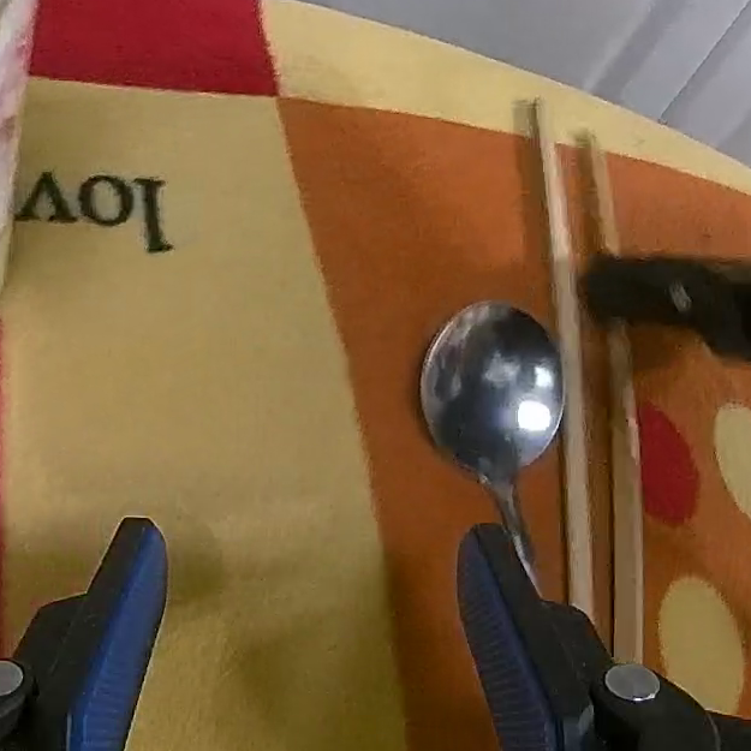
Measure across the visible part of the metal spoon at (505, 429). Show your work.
Physical span ~ 3.3 cm
Edge pixels: (420, 411), (554, 440)
Span in pixels = sqrt((554 - 420)**2 + (440 - 411)**2) = 137 px
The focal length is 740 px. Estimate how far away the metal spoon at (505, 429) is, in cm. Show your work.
Depth = focal length * physical span / span in pixels = 740 * 3.3 / 137 = 17.8 cm
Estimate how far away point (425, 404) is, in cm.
17.3
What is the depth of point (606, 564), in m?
0.17
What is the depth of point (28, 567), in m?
0.14
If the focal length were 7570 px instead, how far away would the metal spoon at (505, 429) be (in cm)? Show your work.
Depth = focal length * physical span / span in pixels = 7570 * 3.3 / 137 = 182.3 cm
